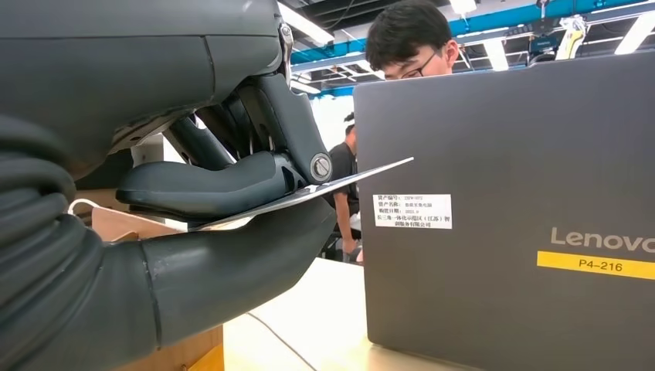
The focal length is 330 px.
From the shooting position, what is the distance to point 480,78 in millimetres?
195
